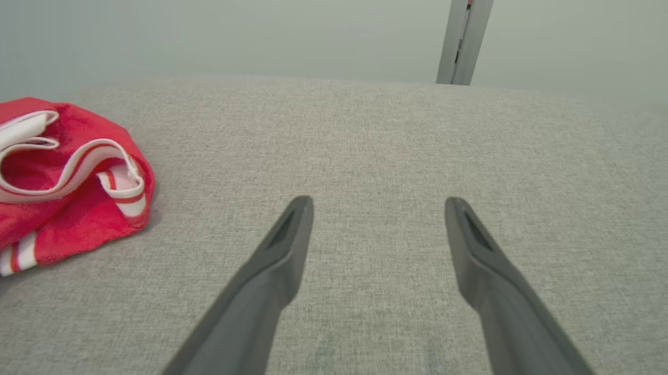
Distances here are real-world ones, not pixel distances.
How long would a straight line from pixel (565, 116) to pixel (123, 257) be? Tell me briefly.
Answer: 15 inches or so.
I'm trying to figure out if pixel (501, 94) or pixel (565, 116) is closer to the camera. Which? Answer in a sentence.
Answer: Pretty sure it's pixel (565, 116).
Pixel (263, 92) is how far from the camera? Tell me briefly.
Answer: Maybe 13 inches.
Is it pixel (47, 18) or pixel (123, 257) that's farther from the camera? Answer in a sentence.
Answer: Pixel (47, 18) lies farther out.
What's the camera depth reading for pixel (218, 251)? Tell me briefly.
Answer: Maybe 7 inches.
